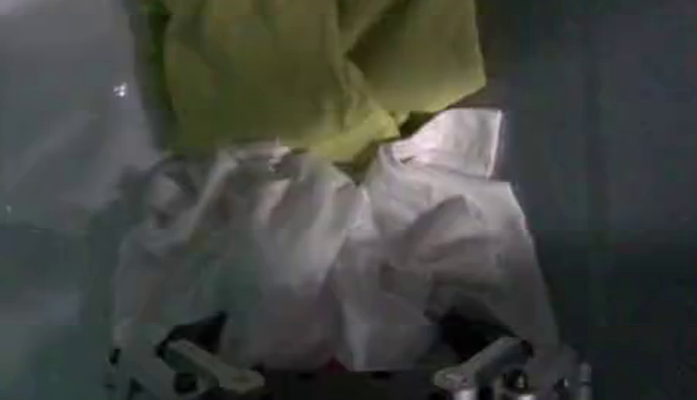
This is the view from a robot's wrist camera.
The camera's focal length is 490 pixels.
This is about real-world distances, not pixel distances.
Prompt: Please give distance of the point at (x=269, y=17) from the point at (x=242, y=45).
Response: 15 millimetres

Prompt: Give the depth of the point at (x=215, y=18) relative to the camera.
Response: 178 millimetres

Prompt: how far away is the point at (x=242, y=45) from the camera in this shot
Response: 181 millimetres

